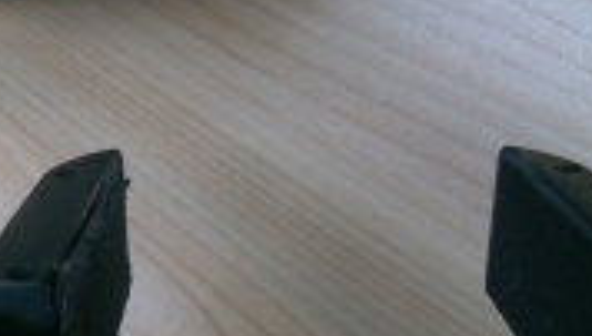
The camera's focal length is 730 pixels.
Input: Estimate, in the real 3D scene, the distance from the spot at pixel column 11, row 304 to the spot at pixel column 583, row 221.
Output: roughly 6.1 cm
Input: what is distance of the spot at pixel column 64, row 84 to the camera
Output: roughly 16.1 cm
Input: Which is the closer of the two, the spot at pixel column 11, row 304 or the spot at pixel column 557, row 274?
Output: the spot at pixel column 11, row 304
Input: Note to self: check how much farther the spot at pixel column 184, row 58 is from the camera than the spot at pixel column 583, row 221.
Output: roughly 8.0 cm
